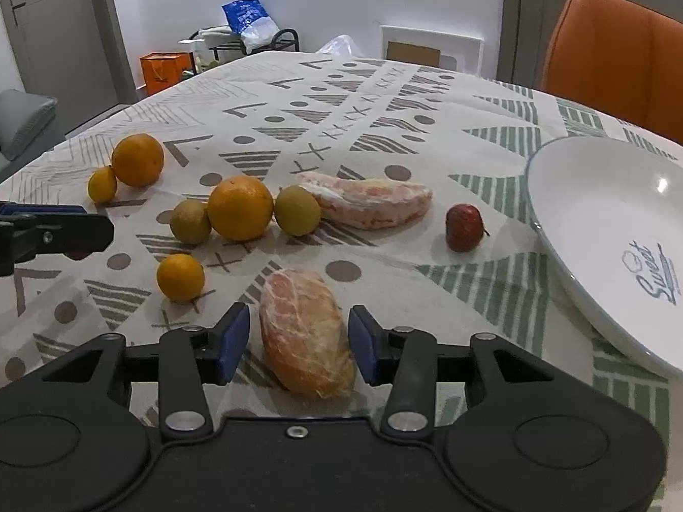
Under the convention that brightness falls off with distance from the lens in a depth image, which object shows up more brightly, the peeled pomelo segment or the small yellow fruit seen at [103, 185]? -> The peeled pomelo segment.
In the camera image, which way should you not move to go from the small red fruit seen at [464, 227] toward the peeled pomelo segment, left or right? -> Right.
Suppose the small yellow fruit seen at [103, 185] stays put and the peeled pomelo segment is blown away from it. Would the peeled pomelo segment drift to the right in the photo? -> Yes.
Measuring horizontal pixel position from the image's left edge, is the large orange seen at [240, 208] farther from that edge than the small red fruit seen at [464, 227]? -> No.
Which border of the image, left or right, is farther from the white plate seen at [601, 211]? -> Left.
